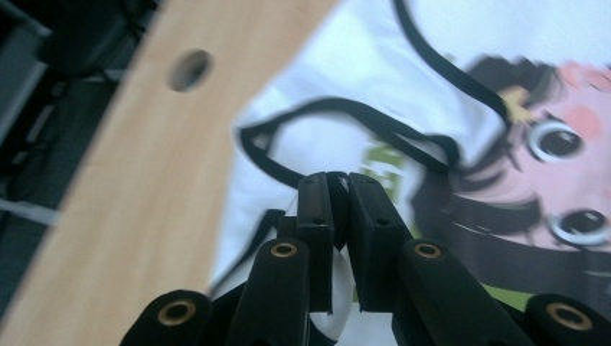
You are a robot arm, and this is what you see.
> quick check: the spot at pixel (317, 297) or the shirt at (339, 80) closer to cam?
spot at pixel (317, 297)
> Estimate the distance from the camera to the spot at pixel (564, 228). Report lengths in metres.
0.151
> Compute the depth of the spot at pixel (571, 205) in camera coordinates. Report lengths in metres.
0.153
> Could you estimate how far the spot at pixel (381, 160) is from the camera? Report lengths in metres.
0.196
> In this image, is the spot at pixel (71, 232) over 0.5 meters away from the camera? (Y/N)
N.
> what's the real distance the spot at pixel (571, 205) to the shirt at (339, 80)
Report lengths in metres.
0.154
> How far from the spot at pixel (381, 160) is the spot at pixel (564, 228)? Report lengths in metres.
0.097
